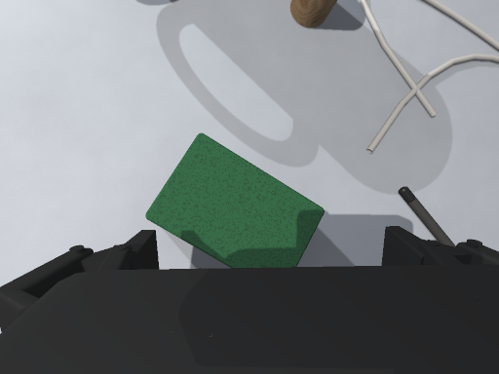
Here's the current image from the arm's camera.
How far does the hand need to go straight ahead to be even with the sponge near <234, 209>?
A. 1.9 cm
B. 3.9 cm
B
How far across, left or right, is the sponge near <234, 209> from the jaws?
left 1.8 cm
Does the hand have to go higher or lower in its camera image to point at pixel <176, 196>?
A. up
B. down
A
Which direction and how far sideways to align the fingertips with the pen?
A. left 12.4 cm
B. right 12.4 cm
B
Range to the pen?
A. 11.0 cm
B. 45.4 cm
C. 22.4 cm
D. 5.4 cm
C
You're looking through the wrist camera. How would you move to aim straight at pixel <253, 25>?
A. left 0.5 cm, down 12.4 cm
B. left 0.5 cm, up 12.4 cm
B
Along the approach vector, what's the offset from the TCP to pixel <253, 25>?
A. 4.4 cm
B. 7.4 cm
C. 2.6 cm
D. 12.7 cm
D
